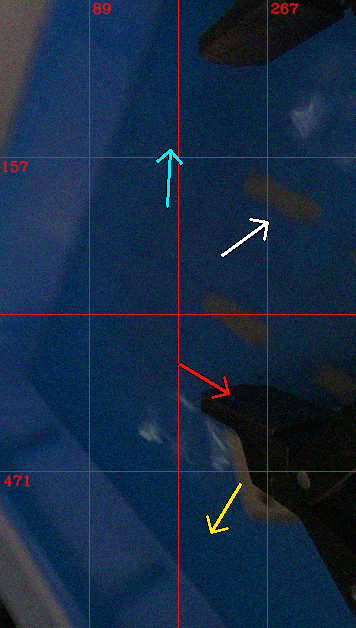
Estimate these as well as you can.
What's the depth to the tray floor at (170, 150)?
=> 31.9 cm
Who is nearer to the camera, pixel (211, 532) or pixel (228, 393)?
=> pixel (228, 393)
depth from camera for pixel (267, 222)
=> 27.6 cm
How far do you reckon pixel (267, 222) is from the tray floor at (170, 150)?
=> 8.9 cm
